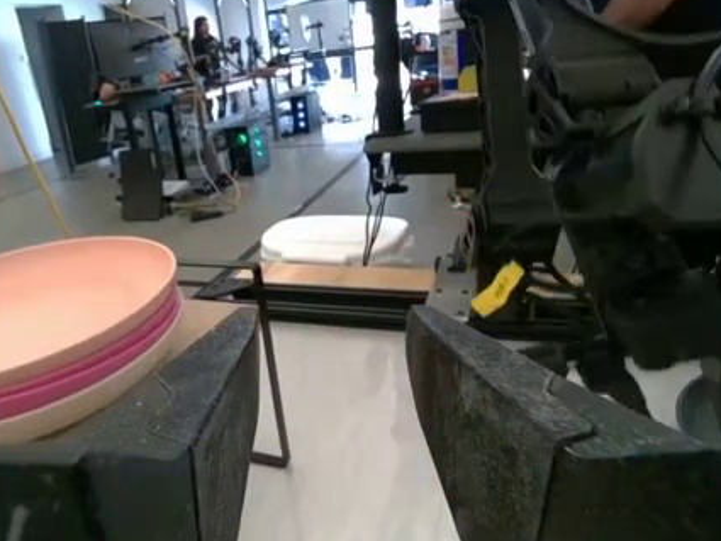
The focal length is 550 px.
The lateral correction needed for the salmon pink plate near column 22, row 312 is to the left.
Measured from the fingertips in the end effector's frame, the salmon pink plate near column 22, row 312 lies 187 mm to the left, 113 mm down and 231 mm forward.
